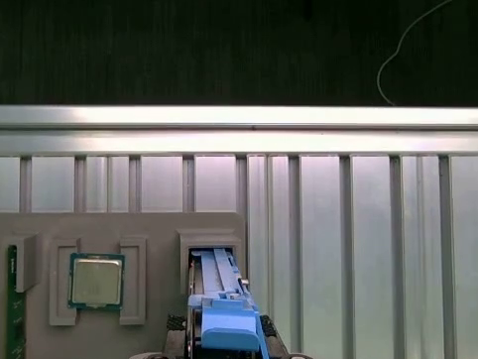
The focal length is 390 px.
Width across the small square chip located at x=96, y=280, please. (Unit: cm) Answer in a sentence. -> In reality, the small square chip located at x=96, y=280 is 3.6 centimetres wide.
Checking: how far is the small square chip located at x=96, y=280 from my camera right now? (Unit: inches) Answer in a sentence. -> The depth of the small square chip located at x=96, y=280 is 10.4 inches.
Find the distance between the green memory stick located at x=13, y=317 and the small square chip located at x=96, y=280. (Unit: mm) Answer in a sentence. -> distance from the green memory stick located at x=13, y=317 to the small square chip located at x=96, y=280 is roughly 58 millimetres
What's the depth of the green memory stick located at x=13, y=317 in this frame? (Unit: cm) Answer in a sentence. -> The distance between the lens and the green memory stick located at x=13, y=317 is 25.6 centimetres.
